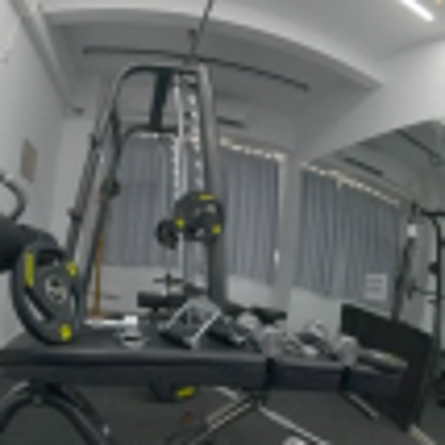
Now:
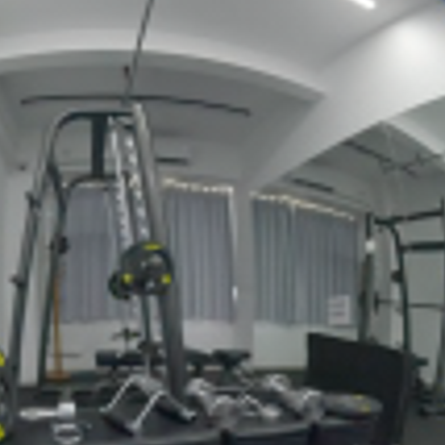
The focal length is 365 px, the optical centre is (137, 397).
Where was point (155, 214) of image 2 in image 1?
[212, 168]
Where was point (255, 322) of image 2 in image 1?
[293, 287]
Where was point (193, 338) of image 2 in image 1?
[233, 293]
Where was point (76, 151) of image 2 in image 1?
[135, 103]
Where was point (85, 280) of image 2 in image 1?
[131, 225]
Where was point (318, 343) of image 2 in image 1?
[351, 315]
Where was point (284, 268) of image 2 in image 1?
[327, 240]
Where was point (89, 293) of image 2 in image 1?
[134, 237]
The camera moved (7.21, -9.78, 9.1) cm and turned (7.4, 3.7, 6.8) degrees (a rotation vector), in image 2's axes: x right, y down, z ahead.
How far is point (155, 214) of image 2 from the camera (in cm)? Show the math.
In image 1: (212, 168)
Lens distortion: too large to triangulate
Estimated depth ≈ 193.1 cm
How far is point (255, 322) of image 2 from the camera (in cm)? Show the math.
In image 1: (293, 287)
Lens distortion: too large to triangulate
Estimated depth ≈ 458.8 cm
